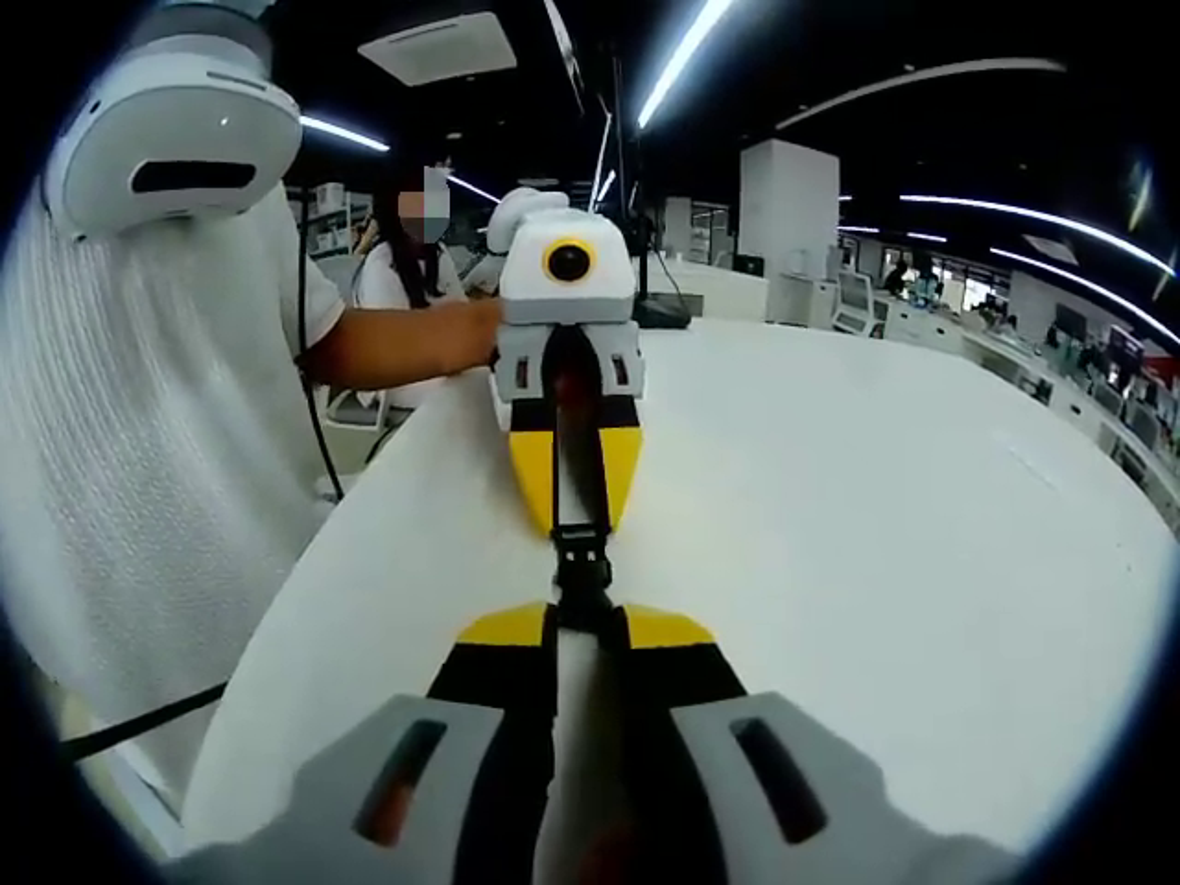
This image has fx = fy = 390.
Ignore everything else; how wide is the black plastic buckle?
0.021 m
Estimate depth: the forearm @ (378, 349).
(a) 0.334 m
(b) 0.565 m
(a) 0.334 m
